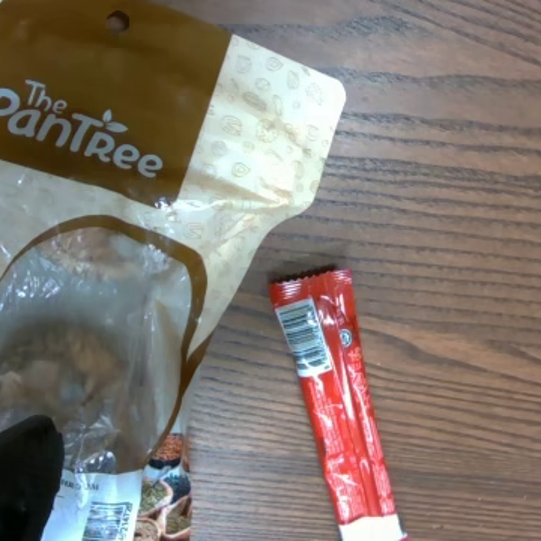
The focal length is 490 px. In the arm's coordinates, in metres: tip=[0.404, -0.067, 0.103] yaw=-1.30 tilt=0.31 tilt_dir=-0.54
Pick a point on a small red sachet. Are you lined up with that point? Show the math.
Small red sachet: at (314, 302)
Spot straight below the gripper: (246, 290)
Gap right in the picture ≈ 0.026 m
Gap up in the picture ≈ -0.004 m
Picture right, in the arm's axes = (cos(yaw), sin(yaw)) = (cos(-1.30), sin(-1.30)) = (0.267, -0.964)
Picture up, in the arm's axes = (-sin(yaw), cos(yaw)) = (0.964, 0.267)
Move = gap right · picture right + gap up · picture up = 0.026 · (0.267, -0.964) + (-0.004) · (0.964, 0.267) = (0.003, -0.026) m
Target = tip + move = (0.404, -0.067) + (0.003, -0.026) = (0.407, -0.093) m
Length of the move = √(0.003² + (-0.026)²) = 0.026 m
Lined up (within 0.02 m)? 0.026 ≥ 0.02, so no
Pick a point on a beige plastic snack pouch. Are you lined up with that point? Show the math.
Beige plastic snack pouch: at (80, 142)
Spot straight below the gripper: (246, 290)
Gap right in the picture ≈ -0.053 m
Gap up in the picture ≈ 0.057 m
Picture right, in the arm's axes = (cos(yaw), sin(yaw)) = (cos(-1.30), sin(-1.30)) = (0.267, -0.964)
Picture up, in the arm's axes = (-sin(yaw), cos(yaw)) = (0.964, 0.267)
Move = gap right · picture right + gap up · picture up = -0.053 · (0.267, -0.964) + 0.057 · (0.964, 0.267) = (0.041, 0.066) m
Target = tip + move = (0.404, -0.067) + (0.041, 0.066) = (0.445, -0.001) m
Length of the move = √(0.041² + 0.066²) = 0.078 m
Lined up (within 0.02 m)? 0.078 ≥ 0.02, so no
